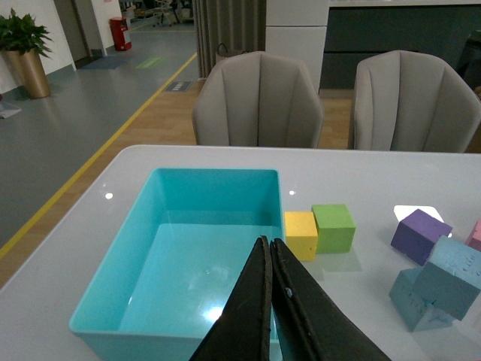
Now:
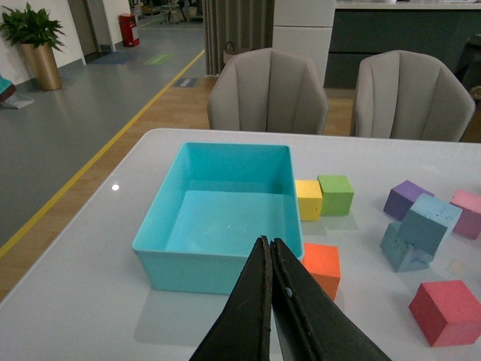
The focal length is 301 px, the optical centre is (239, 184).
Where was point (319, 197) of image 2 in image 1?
[314, 235]
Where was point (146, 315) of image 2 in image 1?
out of view
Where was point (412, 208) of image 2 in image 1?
[431, 259]
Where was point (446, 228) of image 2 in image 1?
[478, 290]
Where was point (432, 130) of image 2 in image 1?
[439, 138]
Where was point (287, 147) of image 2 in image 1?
[275, 171]
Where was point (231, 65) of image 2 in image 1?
[217, 70]
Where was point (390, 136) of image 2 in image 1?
[393, 145]
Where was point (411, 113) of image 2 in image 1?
[415, 119]
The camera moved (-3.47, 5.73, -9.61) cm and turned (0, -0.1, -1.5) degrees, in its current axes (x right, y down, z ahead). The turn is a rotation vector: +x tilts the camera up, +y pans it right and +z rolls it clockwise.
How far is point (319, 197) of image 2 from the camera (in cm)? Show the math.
Match in image 1: (314, 235)
Lens distortion: small
With the camera's turn undone = (314, 235) rotated by (0, 0.1, 1.5) degrees = (313, 237)
Parallax in y = 237 − 197 = 40 px
Pixels from centre = 237 − 184 = 53 px
Depth = (focal length × move down − pixels from centre × move ahead) / parallax = (301 × 5.73 − 53 × (-9.61)) / 40 = (1724.73 − (-509.33)) / 40 = 2234.06 / 40 = 55.9 cm
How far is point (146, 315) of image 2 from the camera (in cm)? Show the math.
Match in image 1: out of view, so can't triangulate
Depth ≈ 43.1 cm
